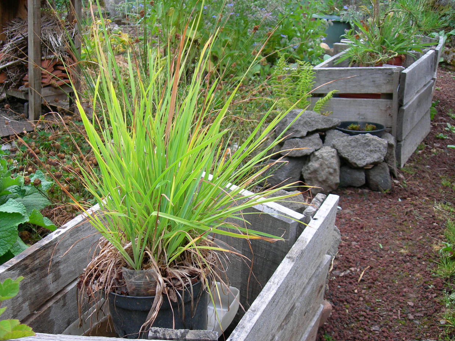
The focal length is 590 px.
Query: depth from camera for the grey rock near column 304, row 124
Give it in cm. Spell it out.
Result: three hundred six centimetres
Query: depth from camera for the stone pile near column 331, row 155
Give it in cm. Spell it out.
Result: two hundred ninety-five centimetres
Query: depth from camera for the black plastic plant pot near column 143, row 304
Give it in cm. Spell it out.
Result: one hundred seventy-three centimetres
